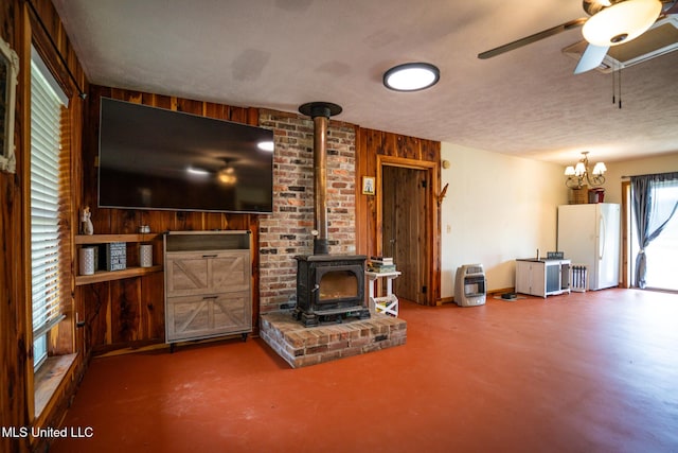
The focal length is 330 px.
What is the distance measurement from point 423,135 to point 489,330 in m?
2.51

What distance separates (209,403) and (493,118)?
3.77m

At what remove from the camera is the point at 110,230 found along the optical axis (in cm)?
279

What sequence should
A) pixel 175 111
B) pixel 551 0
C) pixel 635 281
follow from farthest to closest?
pixel 635 281 → pixel 175 111 → pixel 551 0

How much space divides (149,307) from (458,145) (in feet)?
14.6

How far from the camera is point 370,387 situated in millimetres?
2283

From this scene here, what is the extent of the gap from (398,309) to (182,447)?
3229 millimetres

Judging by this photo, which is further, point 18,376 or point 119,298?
point 119,298

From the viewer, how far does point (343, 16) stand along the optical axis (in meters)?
1.85

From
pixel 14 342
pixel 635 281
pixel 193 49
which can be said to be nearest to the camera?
pixel 14 342

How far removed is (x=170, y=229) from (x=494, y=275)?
192 inches

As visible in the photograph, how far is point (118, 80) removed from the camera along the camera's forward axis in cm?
268

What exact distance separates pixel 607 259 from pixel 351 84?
6007 mm

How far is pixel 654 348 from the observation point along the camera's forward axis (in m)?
3.02

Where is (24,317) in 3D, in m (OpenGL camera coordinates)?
(-1.32, -0.38, -1.38)

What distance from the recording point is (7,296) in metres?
1.24

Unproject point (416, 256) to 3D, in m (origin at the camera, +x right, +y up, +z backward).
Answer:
(1.16, -0.44, -4.88)

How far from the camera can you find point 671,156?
5559 millimetres

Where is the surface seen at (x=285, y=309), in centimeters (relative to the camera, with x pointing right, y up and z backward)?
(-57, -88, -348)

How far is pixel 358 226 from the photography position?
391 cm

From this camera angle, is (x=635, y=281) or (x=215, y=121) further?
(x=635, y=281)

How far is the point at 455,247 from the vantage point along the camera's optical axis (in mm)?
4930
